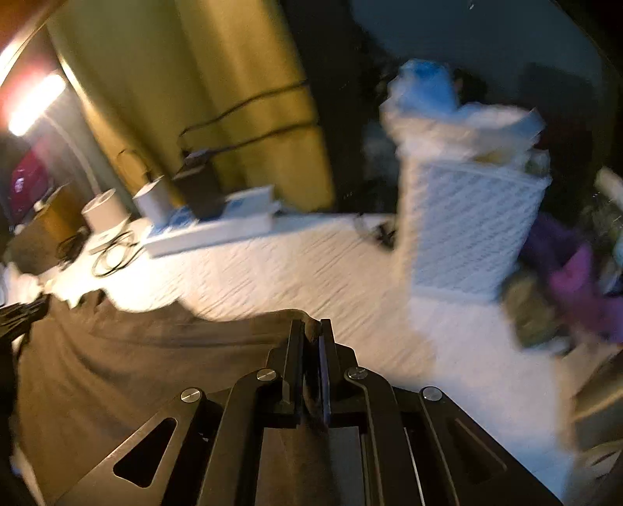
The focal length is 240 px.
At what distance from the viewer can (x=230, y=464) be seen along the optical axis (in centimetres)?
3.9

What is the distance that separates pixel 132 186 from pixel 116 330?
0.246m

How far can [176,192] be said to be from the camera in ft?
0.956

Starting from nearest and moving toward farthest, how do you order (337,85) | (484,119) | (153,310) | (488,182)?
1. (484,119)
2. (488,182)
3. (337,85)
4. (153,310)

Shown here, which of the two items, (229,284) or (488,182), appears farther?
(229,284)

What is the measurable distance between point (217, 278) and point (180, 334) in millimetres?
71

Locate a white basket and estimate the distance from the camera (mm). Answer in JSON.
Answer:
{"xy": [471, 230], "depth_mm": 124}

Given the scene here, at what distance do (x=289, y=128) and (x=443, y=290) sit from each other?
0.191 metres

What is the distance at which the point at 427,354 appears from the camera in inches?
5.79

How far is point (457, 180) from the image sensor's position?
106mm

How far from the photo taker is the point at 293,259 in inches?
9.19

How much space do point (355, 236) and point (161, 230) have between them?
243mm

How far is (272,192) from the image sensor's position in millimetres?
280

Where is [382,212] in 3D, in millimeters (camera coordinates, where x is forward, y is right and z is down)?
(250, 79, -60)

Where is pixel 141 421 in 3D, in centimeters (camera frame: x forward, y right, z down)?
(12.8, -13.6, 12.4)

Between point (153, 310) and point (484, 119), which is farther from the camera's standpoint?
point (153, 310)

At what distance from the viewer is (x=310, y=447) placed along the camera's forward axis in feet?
0.361

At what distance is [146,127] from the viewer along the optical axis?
210 millimetres
